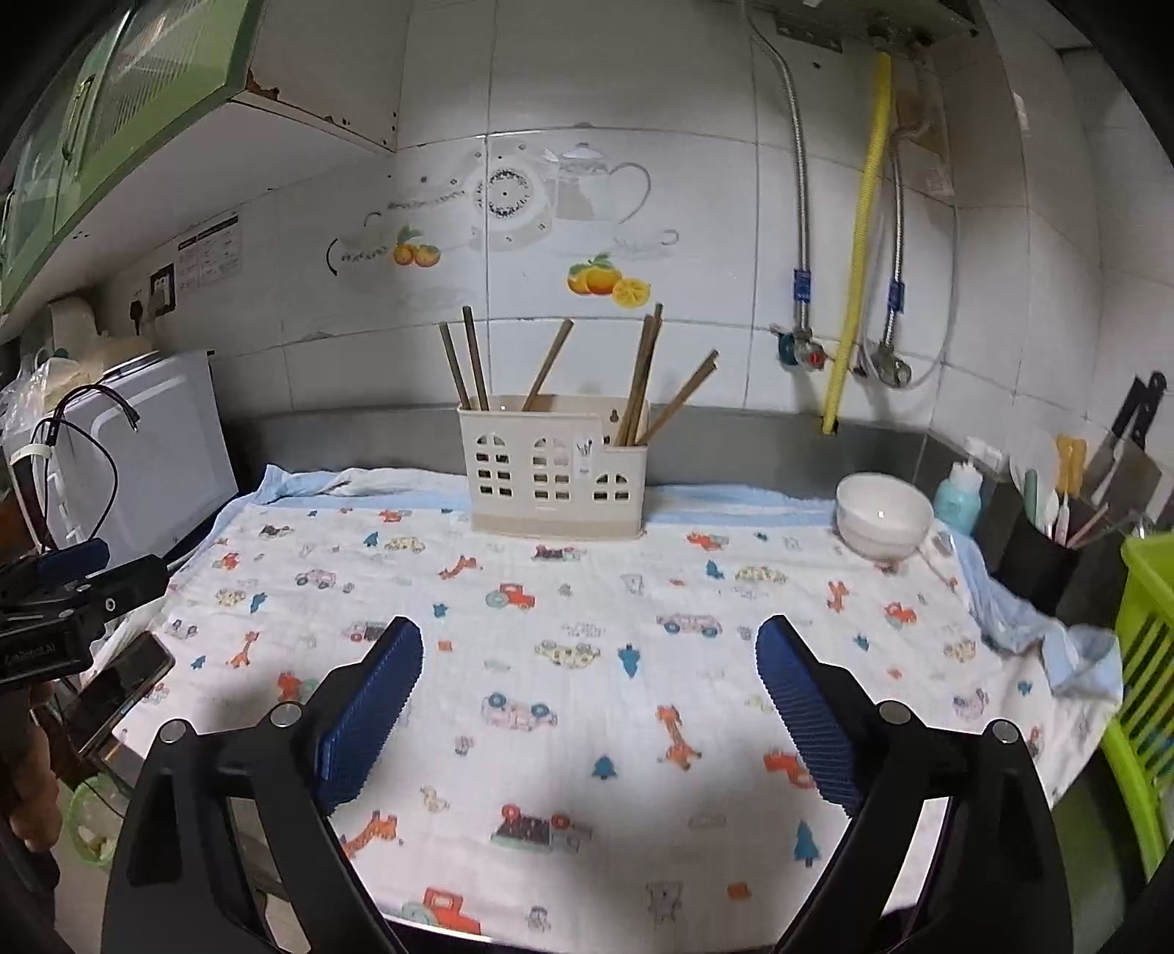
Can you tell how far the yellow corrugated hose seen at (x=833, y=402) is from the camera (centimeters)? 53.2 cm
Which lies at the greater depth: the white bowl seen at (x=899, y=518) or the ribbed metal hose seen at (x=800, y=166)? the white bowl
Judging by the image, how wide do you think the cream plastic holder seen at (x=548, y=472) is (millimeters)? 188 mm
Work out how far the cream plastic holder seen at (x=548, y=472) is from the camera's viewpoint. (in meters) 0.459 m
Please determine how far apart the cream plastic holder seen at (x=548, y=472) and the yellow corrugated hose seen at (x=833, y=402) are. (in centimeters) 39.2 cm
